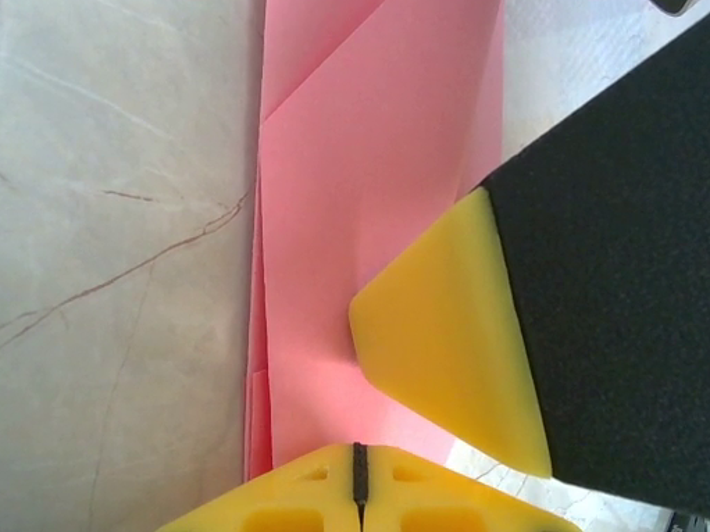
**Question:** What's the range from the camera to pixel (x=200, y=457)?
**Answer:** The range from the camera to pixel (x=200, y=457) is 8.6cm.

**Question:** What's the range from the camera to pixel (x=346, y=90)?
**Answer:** The range from the camera to pixel (x=346, y=90) is 10.9cm.

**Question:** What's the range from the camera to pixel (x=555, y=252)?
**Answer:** The range from the camera to pixel (x=555, y=252) is 6.4cm.

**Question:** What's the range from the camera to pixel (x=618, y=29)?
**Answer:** The range from the camera to pixel (x=618, y=29) is 25.0cm.

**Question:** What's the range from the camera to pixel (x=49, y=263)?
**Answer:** The range from the camera to pixel (x=49, y=263) is 6.8cm.

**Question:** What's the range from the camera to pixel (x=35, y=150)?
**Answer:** The range from the camera to pixel (x=35, y=150) is 6.7cm.

